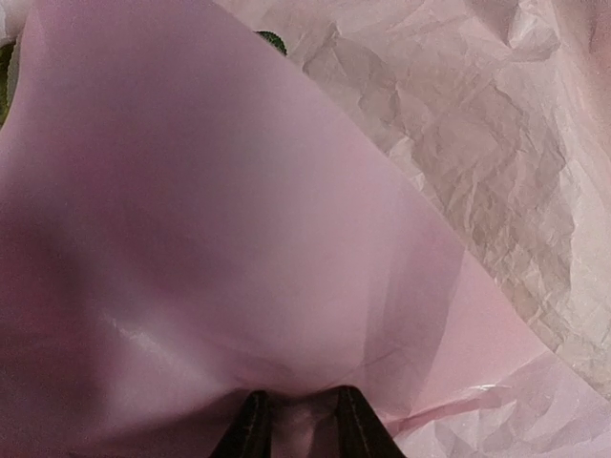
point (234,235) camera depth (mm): 101
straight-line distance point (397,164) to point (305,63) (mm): 68
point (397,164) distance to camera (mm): 134
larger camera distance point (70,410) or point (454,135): point (454,135)
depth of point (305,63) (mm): 147
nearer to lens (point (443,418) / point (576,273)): point (443,418)
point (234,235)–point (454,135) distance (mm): 112
